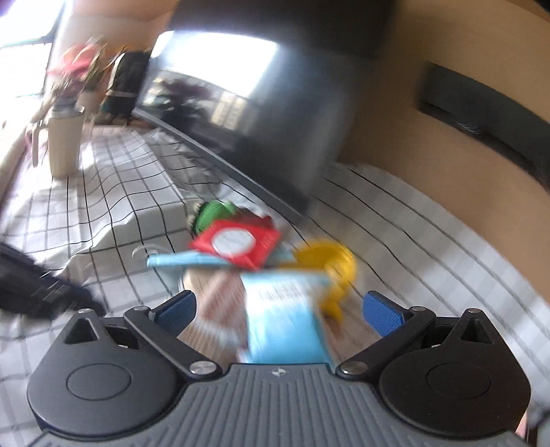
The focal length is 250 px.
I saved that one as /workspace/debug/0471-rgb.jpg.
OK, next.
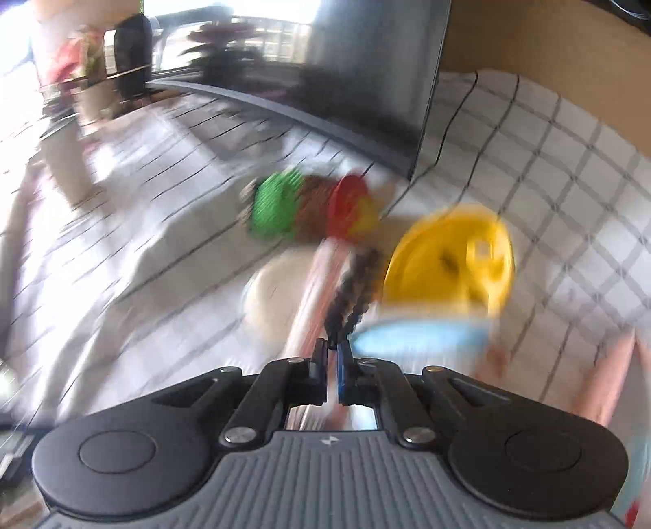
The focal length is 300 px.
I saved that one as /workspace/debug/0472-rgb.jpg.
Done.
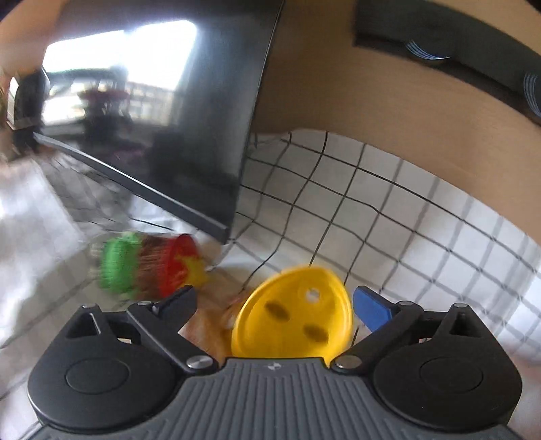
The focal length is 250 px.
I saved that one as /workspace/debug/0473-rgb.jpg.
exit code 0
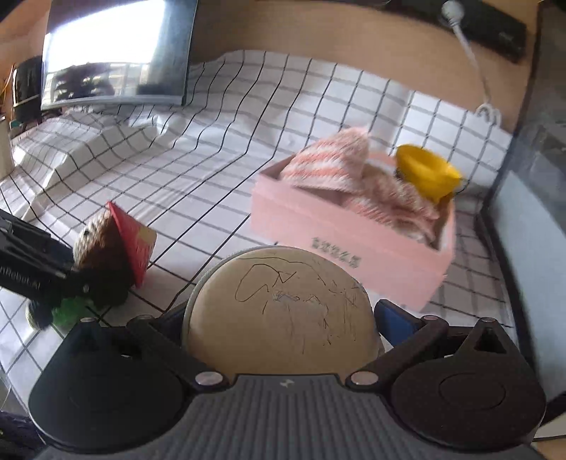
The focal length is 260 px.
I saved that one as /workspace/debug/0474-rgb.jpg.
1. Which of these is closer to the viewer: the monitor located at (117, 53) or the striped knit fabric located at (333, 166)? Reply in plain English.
Depth-wise, of the monitor located at (117, 53) and the striped knit fabric located at (333, 166), the nearer is the striped knit fabric.
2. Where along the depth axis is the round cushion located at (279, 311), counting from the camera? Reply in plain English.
Relative to the camera, the round cushion located at (279, 311) sits at a depth of 96 mm.
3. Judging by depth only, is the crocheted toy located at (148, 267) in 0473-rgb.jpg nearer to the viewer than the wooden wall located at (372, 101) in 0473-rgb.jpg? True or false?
True
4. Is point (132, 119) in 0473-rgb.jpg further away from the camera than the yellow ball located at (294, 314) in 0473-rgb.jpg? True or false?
True
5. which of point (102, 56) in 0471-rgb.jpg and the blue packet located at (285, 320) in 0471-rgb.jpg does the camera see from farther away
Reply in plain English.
Between point (102, 56) in 0471-rgb.jpg and the blue packet located at (285, 320) in 0471-rgb.jpg, the greater distance from the camera belongs to point (102, 56) in 0471-rgb.jpg.
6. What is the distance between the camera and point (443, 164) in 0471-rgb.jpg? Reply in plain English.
Point (443, 164) in 0471-rgb.jpg sits 318 mm from the camera.
